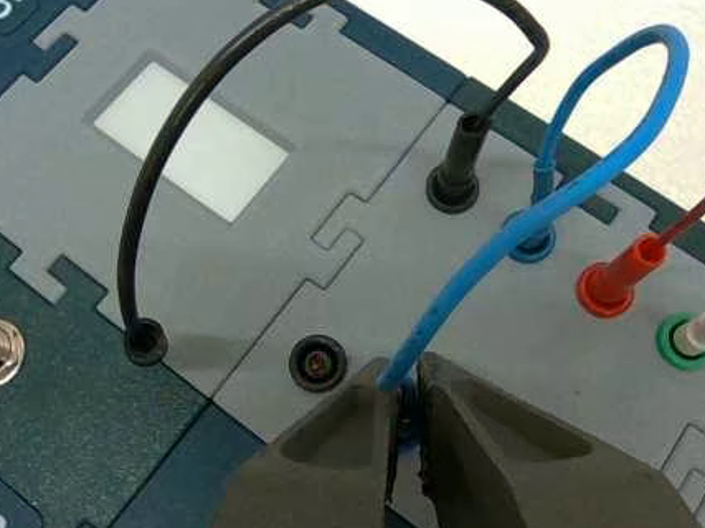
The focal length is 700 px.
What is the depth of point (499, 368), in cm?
16.8
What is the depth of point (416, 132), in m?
0.19
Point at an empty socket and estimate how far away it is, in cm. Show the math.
Pixel: (314, 358)
Edges: (289, 363), (347, 363)
Apparent size = 347 - 289 = 58 px
True size ≈ 1.4 cm
Depth = focal length × true size / apparent size = 700 × 1.4 / 58 = 16.9 cm
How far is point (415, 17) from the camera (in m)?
0.30
